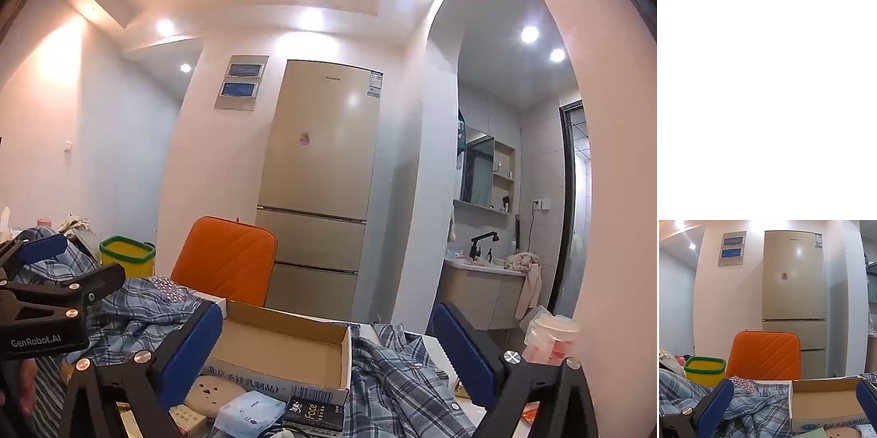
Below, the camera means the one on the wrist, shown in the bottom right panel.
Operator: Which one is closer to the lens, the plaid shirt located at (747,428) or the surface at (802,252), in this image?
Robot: The plaid shirt located at (747,428).
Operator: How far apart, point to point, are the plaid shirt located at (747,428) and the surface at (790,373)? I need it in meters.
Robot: roughly 0.350 meters
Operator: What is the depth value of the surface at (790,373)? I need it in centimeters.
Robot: Depth: 55.5 centimeters.
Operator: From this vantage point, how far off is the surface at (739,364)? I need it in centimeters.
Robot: 67.6 centimeters from the camera.
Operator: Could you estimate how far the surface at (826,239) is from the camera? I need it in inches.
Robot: Depth: 61.6 inches.
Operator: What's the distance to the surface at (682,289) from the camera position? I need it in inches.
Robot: The depth is 113.5 inches.
